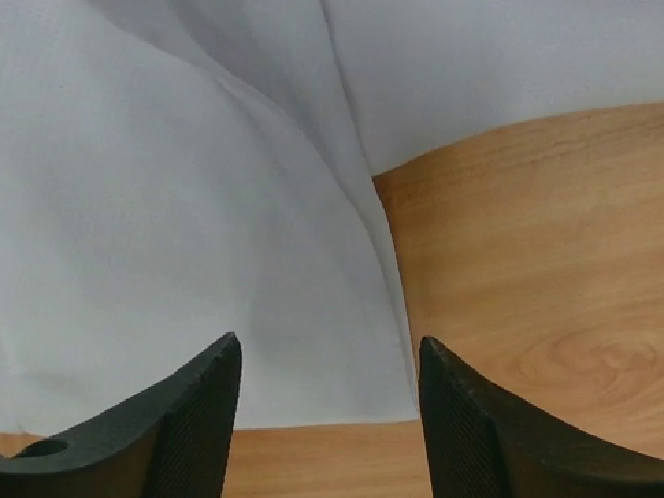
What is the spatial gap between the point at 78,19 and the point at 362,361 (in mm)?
123

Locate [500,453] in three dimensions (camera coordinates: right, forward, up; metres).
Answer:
(0.025, 0.078, -0.031)

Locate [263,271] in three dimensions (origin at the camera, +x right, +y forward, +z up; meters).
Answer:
(-0.020, 0.159, -0.007)

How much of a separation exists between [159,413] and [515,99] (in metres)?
0.11

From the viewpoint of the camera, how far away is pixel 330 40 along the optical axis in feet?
0.43

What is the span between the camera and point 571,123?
13.2 cm

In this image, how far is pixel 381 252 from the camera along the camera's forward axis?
0.15 m

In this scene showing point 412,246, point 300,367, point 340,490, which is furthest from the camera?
point 340,490

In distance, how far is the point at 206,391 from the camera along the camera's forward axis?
109 mm

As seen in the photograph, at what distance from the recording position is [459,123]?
135mm

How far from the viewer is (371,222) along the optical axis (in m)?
0.15

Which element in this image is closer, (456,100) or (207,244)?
(456,100)

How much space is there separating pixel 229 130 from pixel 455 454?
9.7 cm

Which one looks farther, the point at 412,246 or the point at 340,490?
the point at 340,490

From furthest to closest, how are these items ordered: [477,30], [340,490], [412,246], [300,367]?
1. [340,490]
2. [300,367]
3. [412,246]
4. [477,30]

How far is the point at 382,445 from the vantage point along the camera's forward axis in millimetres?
180

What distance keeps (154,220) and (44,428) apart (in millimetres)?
104

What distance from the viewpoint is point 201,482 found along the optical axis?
105 millimetres

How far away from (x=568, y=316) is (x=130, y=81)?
0.448ft

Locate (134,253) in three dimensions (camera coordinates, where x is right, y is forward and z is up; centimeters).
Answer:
(-6.0, 16.2, -0.2)

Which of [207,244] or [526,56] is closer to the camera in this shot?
[526,56]

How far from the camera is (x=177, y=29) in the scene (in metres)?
0.14

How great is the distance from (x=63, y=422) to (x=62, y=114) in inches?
4.54
